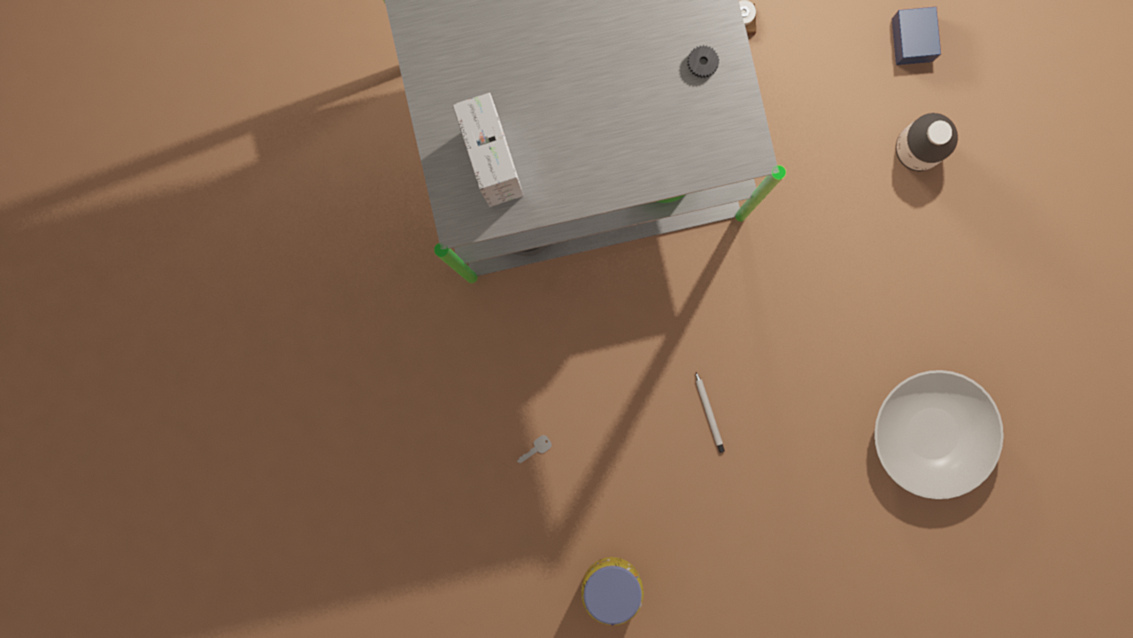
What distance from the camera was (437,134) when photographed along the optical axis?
2.392 metres

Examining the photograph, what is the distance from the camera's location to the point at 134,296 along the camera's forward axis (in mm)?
3005

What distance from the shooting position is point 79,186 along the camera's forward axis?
9.878ft

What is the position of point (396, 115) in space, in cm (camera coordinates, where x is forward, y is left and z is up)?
(300.8, 23.9, 28.5)

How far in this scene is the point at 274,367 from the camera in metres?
3.000

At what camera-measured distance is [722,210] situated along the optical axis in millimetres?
2988

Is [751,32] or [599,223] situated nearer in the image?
[599,223]

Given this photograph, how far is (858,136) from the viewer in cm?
300.0

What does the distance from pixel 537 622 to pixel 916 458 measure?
22.63 inches

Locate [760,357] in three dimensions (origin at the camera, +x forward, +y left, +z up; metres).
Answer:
(2.992, -0.272, -0.054)

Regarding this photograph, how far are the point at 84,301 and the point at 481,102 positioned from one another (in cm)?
103.5

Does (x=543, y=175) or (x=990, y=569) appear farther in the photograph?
(x=990, y=569)

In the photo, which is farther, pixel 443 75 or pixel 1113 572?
pixel 1113 572

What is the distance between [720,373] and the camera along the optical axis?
2.992 metres

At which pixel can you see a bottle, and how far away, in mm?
(927, 142), 2840 mm

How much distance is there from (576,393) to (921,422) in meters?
0.483

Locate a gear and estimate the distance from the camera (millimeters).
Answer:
[705,55], 2375 millimeters

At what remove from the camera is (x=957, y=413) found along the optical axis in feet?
9.778

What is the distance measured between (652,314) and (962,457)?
1.555 ft
